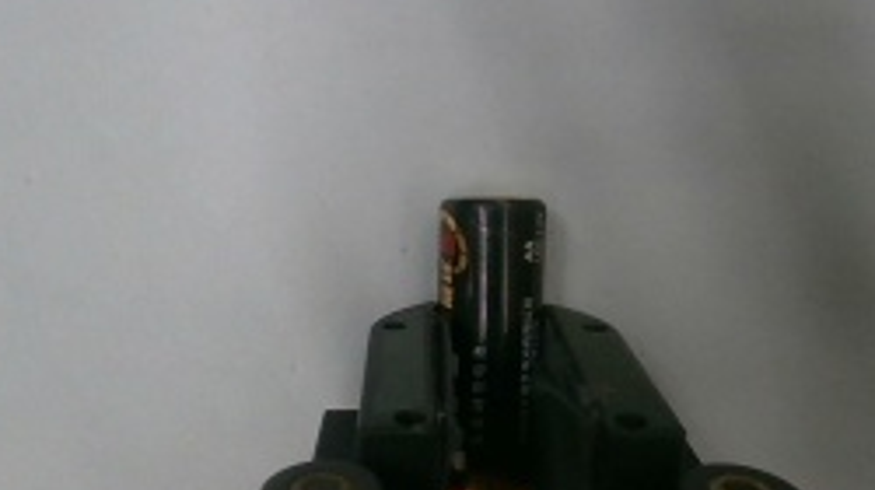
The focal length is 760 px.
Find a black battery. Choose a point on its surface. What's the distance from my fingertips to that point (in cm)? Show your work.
Where the fingertips would meet: pixel (472, 376), depth ≈ 11.2 cm
Black battery: pixel (491, 229), depth ≈ 8.6 cm
Ahead = object depth - fingertip depth = 8.6 - 11.2 = -2.6 cm
Right of the fingertips ≈ 0.0 cm
Down from the fingertips ≈ -1.8 cm
Total distance = sqrt(ahead^2 + right^2 + down^2) = sqrt((-2.6)^2 + 0.0^2 + (-1.8)^2) = 3.2 cm
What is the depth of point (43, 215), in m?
0.110
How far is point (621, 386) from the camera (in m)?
0.077
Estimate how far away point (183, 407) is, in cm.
11.3
